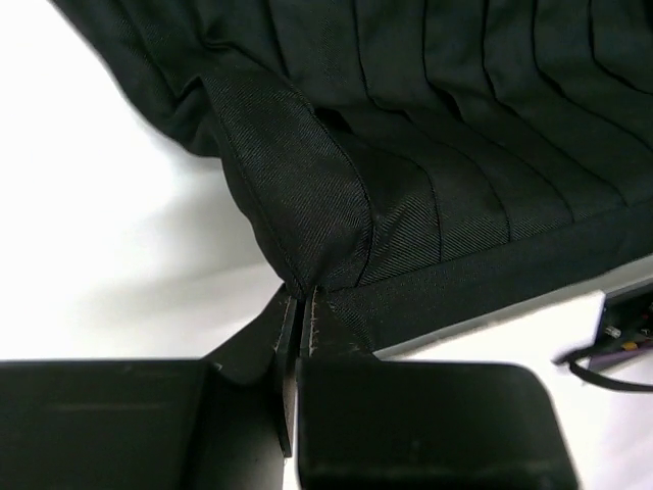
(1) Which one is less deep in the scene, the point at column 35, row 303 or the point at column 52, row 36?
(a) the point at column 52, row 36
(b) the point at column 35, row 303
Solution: a
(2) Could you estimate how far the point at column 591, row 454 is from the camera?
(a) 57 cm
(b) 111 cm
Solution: a
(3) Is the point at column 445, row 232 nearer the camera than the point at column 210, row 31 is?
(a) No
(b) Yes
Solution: b
